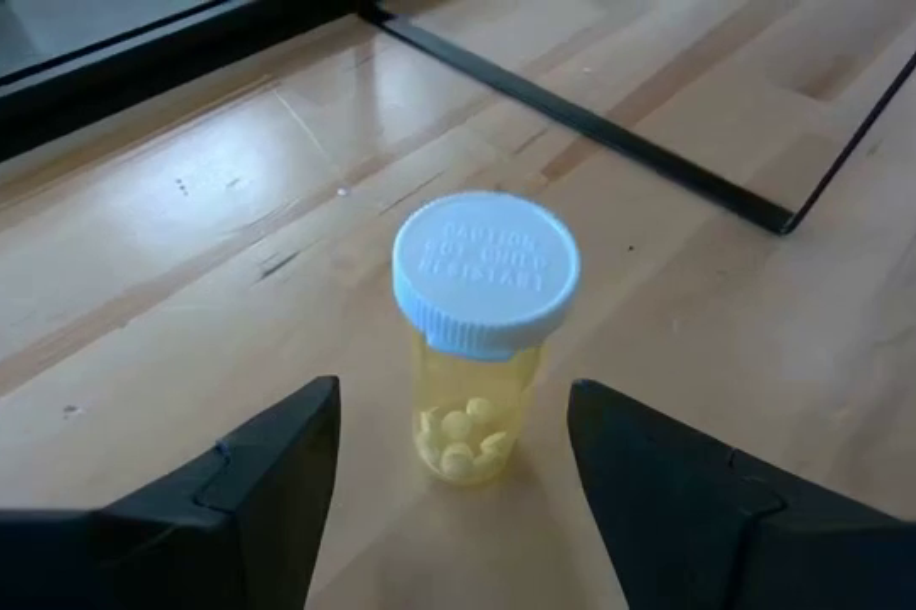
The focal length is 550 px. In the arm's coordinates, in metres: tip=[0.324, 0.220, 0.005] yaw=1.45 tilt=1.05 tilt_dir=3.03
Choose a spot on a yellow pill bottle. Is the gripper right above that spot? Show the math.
Yellow pill bottle: at (480, 341)
Where the gripper would land: (466, 405)
Error right in the picture ≈ 0.001 m
Error up in the picture ≈ -0.006 m, after correcting for the viewing angle (in raw pixels, the point is above the landing spot)
Picture right, in the arm's axes = (cos(yaw), sin(yaw)) = (cos(1.45), sin(1.45)) = (0.121, 0.993)
Picture up, in the arm's axes = (-sin(yaw), cos(yaw)) = (-0.993, 0.121)
Move = error right * picture right + error up * picture up = 0.001 * (0.121, 0.993) + (-0.006) * (-0.993, 0.121) = (0.006, 0.000) m
Goal = tip + move = (0.324, 0.220) + (0.006, 0.000) = (0.330, 0.220) m
Length of the move = sqrt(0.006^2 + 0.000^2) = 0.006 m
Lined up (within 0.02 m)? 0.006 < 0.02, so yes
